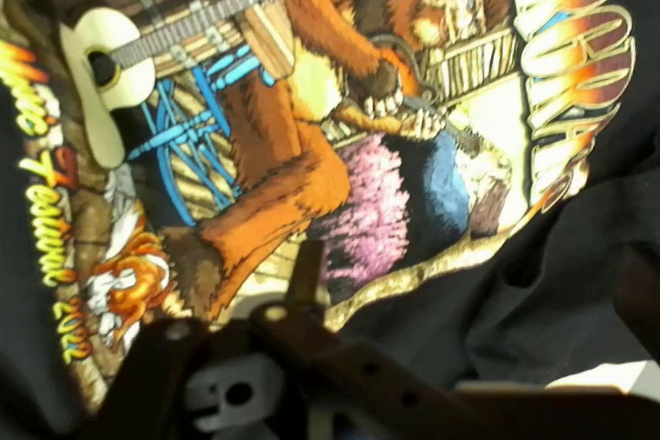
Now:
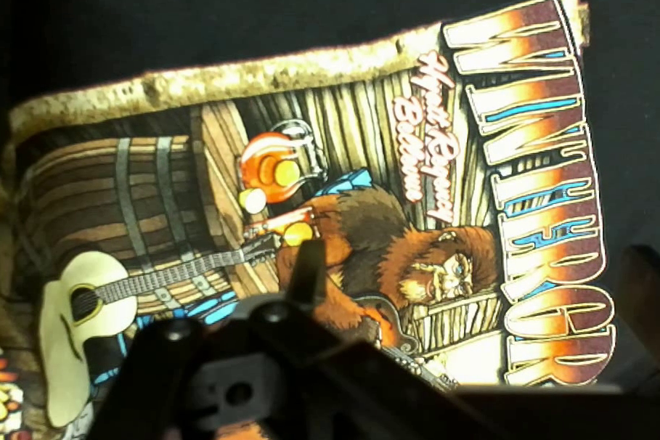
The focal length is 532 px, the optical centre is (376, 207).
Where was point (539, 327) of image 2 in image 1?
[557, 63]
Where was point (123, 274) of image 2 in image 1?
[135, 34]
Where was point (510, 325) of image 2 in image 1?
[527, 65]
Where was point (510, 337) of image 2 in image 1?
[529, 79]
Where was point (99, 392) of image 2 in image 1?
[135, 169]
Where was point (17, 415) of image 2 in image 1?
[57, 129]
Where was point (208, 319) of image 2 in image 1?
[228, 78]
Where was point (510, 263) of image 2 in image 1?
out of view
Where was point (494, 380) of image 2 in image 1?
[520, 131]
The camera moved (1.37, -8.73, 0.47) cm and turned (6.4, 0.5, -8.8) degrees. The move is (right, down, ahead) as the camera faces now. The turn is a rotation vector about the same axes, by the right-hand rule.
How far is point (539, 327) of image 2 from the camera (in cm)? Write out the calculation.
In image 1: (557, 63)
Lens distortion: small
With the camera's turn undone = (557, 63) rotated by (-6.4, -0.5, 8.8) degrees = (563, 153)
Parallax in y = 153 - 327 = -174 px
Pixels from centre = 153 - 207 = -54 px
Depth = (focal length * move down - pixels from centre * move ahead) / parallax = (532 * (-8.73) - (-54) * 0.47) / (-174) = (-4644.36 - (-25.38)) / (-174) = -4618.98 / (-174) = 26.5 cm
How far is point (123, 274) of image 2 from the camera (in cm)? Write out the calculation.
In image 1: (135, 34)
Lens distortion: small
With the camera's turn undone = (135, 34) rotated by (-6.4, -0.5, 8.8) degrees = (161, 63)
Parallax in y = 63 - 274 = -211 px
Pixels from centre = 63 - 207 = -144 px
Depth = (focal length * move down - pixels from centre * move ahead) / parallax = (532 * (-8.73) - (-144) * 0.47) / (-211) = (-4644.36 - (-67.68)) / (-211) = -4576.68 / (-211) = 21.7 cm
